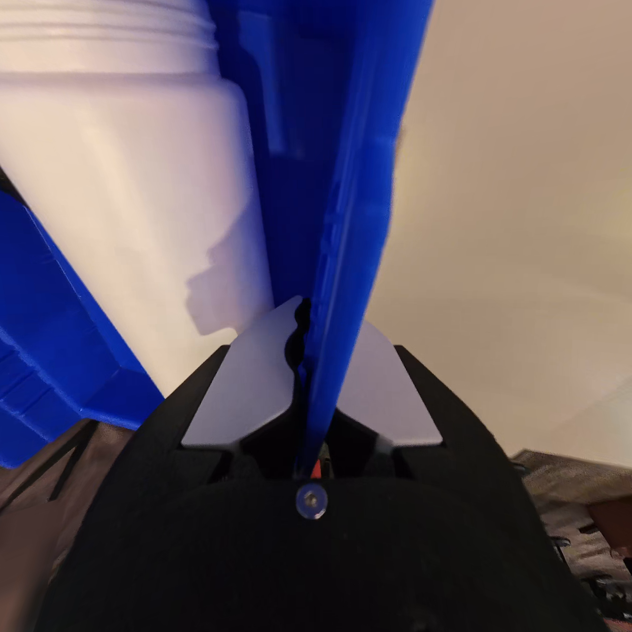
nearer item, point (81,433) vs point (335,436) - point (335,436)
nearest to cam (the white bottle at (137,205)|point (452,295)) - the white bottle at (137,205)
point (398,312) z distance from camera - 28 cm
the white bottle at (137,205) → point (287,71) length - 8 cm
foreground pick, point (558,51) vs point (436,399) - point (436,399)
point (287,71) camera depth - 10 cm
